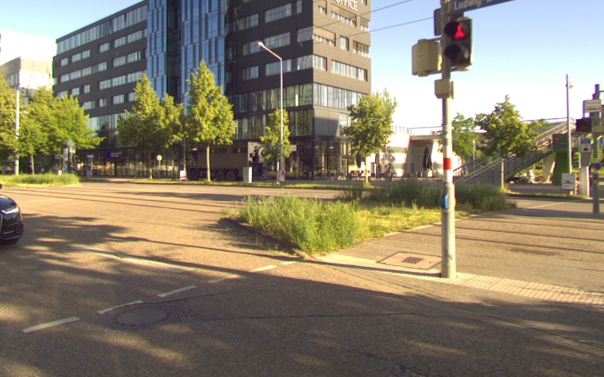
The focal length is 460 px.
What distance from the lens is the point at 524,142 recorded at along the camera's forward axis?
25885 millimetres

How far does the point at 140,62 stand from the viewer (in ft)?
241

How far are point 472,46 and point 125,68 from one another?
79.4 meters

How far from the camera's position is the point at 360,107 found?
3174 centimetres

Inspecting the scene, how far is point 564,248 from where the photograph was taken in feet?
25.5

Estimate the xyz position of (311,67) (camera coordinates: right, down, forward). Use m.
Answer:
(1.16, -15.07, 57.95)

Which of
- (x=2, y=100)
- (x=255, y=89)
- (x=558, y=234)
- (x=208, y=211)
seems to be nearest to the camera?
(x=558, y=234)

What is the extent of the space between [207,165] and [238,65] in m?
20.6

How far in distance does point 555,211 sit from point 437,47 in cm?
1142

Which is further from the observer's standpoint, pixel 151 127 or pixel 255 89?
pixel 255 89

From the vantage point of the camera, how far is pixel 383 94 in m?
77.4

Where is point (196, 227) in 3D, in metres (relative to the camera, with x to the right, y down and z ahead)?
(-2.45, 0.88, 10.63)

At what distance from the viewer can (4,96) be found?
150ft

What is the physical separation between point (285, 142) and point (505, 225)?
27.9 m

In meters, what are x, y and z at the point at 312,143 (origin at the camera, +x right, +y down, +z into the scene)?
(1.16, -4.94, 51.75)

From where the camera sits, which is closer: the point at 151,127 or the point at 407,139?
the point at 151,127

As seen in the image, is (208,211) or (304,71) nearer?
(208,211)

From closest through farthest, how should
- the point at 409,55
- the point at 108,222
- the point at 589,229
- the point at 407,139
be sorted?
1. the point at 409,55
2. the point at 589,229
3. the point at 108,222
4. the point at 407,139

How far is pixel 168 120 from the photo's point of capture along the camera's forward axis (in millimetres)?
47815

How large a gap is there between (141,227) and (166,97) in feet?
138

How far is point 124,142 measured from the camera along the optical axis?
47419 mm

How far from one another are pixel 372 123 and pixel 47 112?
48.8 meters

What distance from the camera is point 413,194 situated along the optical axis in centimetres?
1562
